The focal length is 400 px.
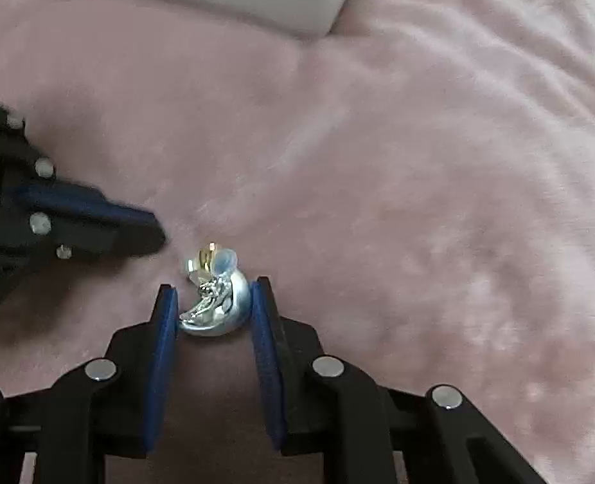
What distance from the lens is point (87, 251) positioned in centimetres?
11.6

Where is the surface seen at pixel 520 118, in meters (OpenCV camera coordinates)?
(0.114, -0.055, 0.167)

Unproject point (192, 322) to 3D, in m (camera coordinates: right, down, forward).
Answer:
(-0.031, 0.025, 0.116)

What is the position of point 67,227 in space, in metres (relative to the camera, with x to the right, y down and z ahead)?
(-0.073, -0.003, 0.111)

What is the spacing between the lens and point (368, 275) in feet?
0.460

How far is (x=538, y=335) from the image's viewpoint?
0.132 metres

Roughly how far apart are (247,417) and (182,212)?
0.081 m

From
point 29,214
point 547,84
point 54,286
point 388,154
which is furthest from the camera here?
point 547,84

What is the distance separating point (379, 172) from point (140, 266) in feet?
0.328

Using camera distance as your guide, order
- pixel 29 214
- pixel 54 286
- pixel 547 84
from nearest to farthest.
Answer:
pixel 29 214
pixel 54 286
pixel 547 84

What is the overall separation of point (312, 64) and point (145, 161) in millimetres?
90

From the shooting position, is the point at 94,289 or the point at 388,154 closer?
the point at 94,289

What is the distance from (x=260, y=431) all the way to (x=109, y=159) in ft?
0.407

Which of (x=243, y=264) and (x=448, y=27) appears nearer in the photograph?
(x=243, y=264)

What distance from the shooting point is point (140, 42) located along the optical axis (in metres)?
0.177

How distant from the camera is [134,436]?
0.065 meters

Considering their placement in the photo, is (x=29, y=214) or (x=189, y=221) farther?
(x=189, y=221)

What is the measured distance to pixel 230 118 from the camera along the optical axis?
0.532ft

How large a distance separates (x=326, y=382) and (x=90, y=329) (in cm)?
9.5

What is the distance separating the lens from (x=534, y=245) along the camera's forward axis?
0.472 ft

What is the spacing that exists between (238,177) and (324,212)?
1.45 inches

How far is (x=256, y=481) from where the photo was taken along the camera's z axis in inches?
4.31

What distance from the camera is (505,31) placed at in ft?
0.659
